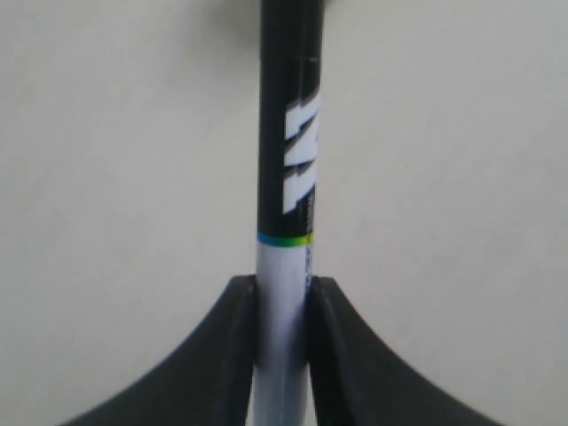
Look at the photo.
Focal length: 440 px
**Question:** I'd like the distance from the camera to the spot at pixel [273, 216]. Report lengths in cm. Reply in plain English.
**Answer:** I'd estimate 9.7 centimetres.

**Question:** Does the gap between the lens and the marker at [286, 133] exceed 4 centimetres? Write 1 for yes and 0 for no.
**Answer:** 1

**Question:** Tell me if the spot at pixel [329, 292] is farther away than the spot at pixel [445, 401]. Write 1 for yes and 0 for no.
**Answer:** 1

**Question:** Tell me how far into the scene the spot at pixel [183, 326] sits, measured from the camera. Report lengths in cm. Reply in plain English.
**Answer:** That's 23.3 centimetres.

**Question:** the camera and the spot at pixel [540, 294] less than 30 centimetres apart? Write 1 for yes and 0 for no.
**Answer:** 1

